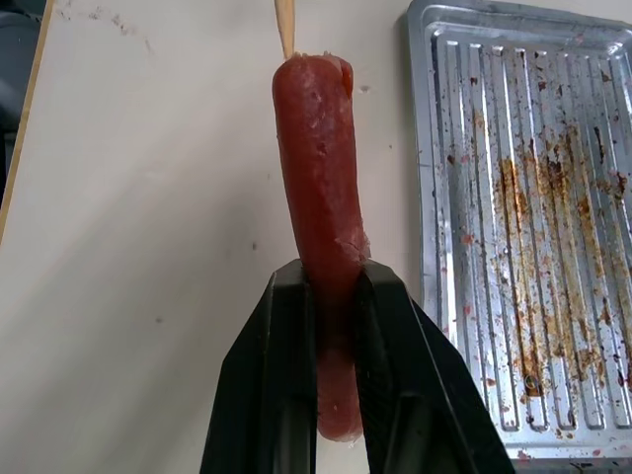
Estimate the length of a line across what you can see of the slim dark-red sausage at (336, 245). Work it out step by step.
Actual span ≈ 1.4 cm
Edges: (298, 249), (365, 243)
Span in pixels = √((365 − 298)² + (249 − 243)²) = 67 px
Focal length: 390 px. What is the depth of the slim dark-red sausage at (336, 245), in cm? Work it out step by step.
Depth = focal length × actual span / span in pixels = 390 × 1.4 / 67 = 8.1 cm
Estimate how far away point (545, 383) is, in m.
0.166
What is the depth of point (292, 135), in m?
0.075
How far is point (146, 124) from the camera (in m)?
0.176
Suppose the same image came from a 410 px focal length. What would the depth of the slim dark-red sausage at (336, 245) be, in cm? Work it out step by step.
Depth = focal length × actual span / span in pixels = 410 × 1.4 / 67 = 8.6 cm
